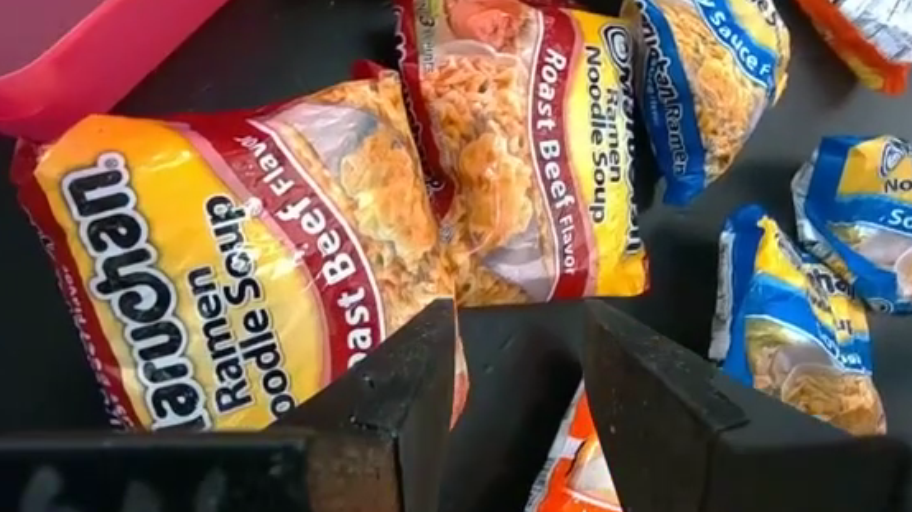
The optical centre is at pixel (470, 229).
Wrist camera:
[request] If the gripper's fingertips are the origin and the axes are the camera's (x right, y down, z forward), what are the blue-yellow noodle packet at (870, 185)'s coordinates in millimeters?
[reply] (216, -44, 189)
